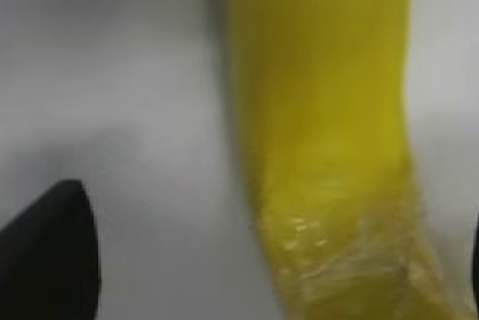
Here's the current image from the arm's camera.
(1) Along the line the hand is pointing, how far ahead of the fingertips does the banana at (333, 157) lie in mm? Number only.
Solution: 17
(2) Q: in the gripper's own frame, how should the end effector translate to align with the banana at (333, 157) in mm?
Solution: 8 to the right; 6 up
